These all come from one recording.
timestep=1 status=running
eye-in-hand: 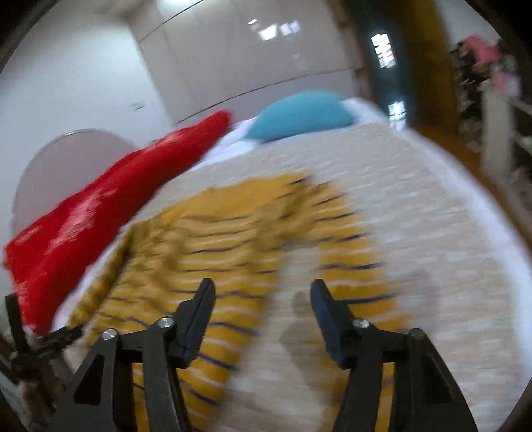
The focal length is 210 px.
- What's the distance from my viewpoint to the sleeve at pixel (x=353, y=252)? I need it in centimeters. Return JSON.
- {"result_cm": 24.4}
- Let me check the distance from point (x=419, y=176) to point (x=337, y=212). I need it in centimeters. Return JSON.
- {"result_cm": 19.9}
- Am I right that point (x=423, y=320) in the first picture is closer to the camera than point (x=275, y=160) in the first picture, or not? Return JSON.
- {"result": true}
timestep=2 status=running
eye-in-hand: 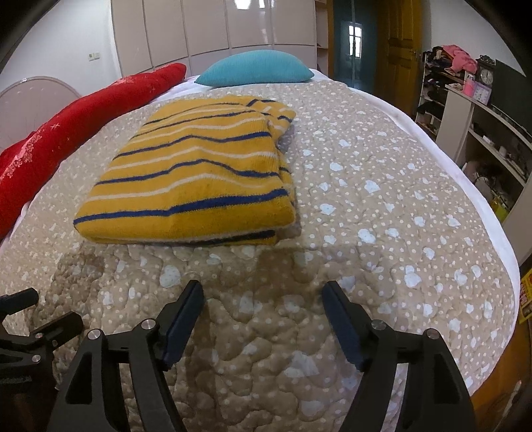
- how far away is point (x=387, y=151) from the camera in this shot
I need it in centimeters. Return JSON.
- {"result_cm": 22.7}
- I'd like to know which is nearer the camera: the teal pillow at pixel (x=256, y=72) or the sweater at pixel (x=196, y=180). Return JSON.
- {"result": "sweater"}
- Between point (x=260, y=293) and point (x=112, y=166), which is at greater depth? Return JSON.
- {"result": "point (x=112, y=166)"}
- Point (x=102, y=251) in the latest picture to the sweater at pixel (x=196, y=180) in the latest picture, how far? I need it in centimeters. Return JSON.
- {"result_cm": 12.1}
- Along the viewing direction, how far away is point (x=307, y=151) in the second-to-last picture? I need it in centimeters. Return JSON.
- {"result_cm": 54.0}
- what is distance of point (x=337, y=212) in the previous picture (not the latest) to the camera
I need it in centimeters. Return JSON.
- {"result_cm": 30.5}
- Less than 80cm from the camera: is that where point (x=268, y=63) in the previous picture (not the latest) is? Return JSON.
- {"result": false}
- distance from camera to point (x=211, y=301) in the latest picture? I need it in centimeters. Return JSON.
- {"result_cm": 12.1}
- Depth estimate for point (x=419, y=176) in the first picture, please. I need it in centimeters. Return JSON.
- {"result_cm": 30.3}
